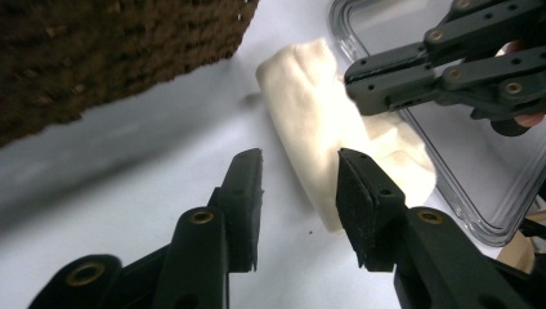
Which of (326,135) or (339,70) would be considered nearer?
(326,135)

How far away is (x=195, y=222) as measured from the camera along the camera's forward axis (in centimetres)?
6.2

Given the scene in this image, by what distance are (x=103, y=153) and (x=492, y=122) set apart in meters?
0.22

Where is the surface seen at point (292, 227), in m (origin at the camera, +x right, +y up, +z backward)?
(0.009, -0.035, -0.136)

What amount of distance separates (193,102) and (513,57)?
145 mm

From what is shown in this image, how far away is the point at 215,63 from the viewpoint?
14.2 cm

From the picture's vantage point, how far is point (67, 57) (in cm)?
8.4

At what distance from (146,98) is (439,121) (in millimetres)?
190

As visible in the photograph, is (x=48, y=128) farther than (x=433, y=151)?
No

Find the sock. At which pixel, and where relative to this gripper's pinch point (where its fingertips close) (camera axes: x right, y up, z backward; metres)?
(322,129), offset (0.010, 0.017, 0.003)

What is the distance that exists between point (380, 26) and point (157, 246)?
0.21 metres

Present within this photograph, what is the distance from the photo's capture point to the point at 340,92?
0.12 metres

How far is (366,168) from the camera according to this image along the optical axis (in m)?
0.08

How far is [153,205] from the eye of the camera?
11.5cm

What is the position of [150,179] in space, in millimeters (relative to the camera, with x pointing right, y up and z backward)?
(-52, -11, -117)

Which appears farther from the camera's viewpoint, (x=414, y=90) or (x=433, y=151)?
(x=433, y=151)

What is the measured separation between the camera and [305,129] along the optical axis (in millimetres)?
111

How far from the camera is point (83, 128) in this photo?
0.11 m
